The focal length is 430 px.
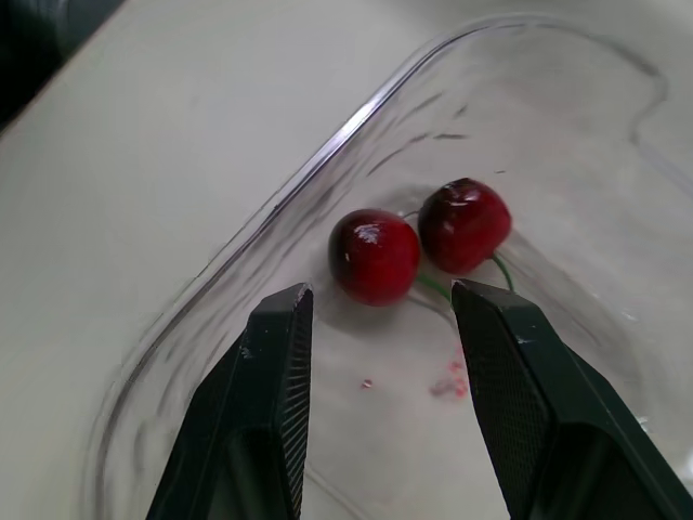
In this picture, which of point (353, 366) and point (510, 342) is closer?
point (510, 342)

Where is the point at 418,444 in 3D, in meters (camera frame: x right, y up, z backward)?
(0.024, -0.063, -0.146)

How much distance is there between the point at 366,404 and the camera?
0.15 m

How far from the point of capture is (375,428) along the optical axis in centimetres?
14.5

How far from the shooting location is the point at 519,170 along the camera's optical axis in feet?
0.56

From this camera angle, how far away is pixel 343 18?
6.85 inches

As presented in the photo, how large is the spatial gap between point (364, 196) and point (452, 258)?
0.135ft

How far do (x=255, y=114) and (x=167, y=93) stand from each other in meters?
0.03

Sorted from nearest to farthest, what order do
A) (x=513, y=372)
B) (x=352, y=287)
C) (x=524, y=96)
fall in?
(x=513, y=372), (x=352, y=287), (x=524, y=96)

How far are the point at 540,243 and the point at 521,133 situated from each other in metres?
0.05

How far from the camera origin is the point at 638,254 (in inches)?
6.69

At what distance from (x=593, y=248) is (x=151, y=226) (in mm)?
169

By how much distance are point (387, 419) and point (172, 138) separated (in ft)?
0.42

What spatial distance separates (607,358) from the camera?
0.16m

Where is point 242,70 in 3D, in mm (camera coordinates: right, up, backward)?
(-42, 75, -165)

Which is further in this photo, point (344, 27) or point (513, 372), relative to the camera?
point (344, 27)

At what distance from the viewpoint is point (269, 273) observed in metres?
0.15

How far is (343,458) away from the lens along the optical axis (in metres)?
0.14

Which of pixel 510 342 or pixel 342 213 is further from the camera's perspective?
pixel 342 213

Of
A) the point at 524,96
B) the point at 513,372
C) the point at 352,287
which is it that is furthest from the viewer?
the point at 524,96

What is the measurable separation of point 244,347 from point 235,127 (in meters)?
0.11

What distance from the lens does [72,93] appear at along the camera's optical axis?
6.10 inches

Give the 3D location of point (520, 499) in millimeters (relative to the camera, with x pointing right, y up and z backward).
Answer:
(27, -38, -67)
